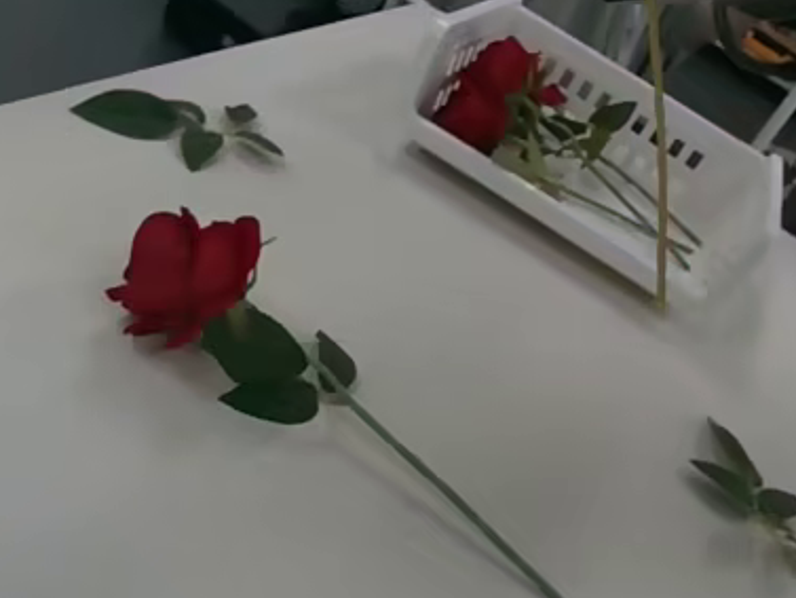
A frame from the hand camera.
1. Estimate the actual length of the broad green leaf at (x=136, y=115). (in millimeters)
64 mm end to end.
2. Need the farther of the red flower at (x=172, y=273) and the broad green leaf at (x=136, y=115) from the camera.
I'd go with the broad green leaf.
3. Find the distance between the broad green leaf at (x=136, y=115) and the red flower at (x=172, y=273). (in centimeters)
Somewhere around 25.7 cm.
